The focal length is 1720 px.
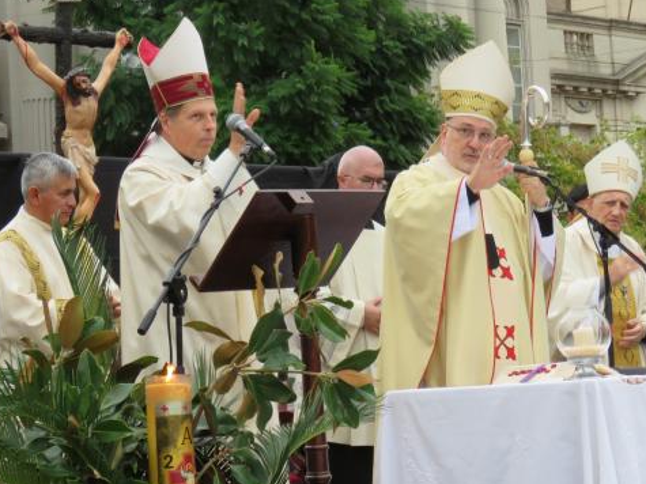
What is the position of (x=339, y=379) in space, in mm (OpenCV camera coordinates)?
(50, 422, 5264)

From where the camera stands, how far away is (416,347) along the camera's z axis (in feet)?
23.6

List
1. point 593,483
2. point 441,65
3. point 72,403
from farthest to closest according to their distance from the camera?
point 441,65, point 593,483, point 72,403

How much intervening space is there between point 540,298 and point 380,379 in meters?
0.85

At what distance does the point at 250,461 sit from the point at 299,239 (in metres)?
0.96

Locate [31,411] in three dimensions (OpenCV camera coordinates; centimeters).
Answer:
(-82, 48, 487)

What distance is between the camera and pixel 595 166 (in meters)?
9.15

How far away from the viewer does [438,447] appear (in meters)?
6.39

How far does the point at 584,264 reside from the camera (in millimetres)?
9242

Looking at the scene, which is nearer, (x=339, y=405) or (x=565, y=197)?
(x=339, y=405)

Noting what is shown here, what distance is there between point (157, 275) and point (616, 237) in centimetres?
205

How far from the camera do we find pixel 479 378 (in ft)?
23.4

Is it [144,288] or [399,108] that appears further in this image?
[399,108]

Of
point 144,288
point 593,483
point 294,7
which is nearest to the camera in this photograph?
point 593,483

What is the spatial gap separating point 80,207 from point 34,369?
15.7ft

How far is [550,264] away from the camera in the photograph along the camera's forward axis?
7.64 metres

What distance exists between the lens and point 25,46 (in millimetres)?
11911

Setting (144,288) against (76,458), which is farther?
(144,288)

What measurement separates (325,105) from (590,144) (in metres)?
7.43

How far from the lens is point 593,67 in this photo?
3696cm

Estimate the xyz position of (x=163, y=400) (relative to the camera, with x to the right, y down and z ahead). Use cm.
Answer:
(-44, 44, 481)

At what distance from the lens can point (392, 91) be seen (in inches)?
898

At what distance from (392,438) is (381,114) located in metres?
16.2
